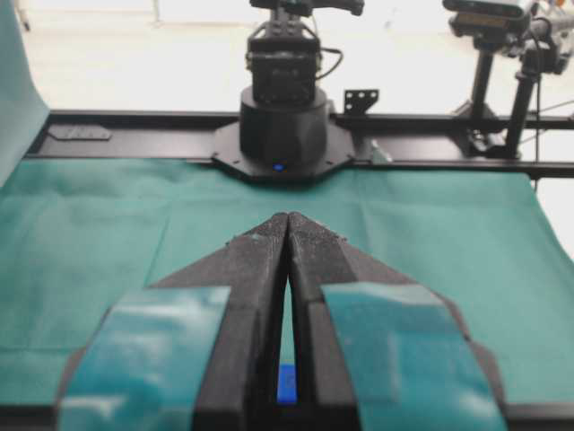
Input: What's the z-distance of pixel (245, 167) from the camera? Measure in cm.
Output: 76.9
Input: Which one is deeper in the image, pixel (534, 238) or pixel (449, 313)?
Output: pixel (534, 238)
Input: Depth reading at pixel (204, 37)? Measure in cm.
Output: 380.8
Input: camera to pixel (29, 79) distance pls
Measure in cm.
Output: 91.3
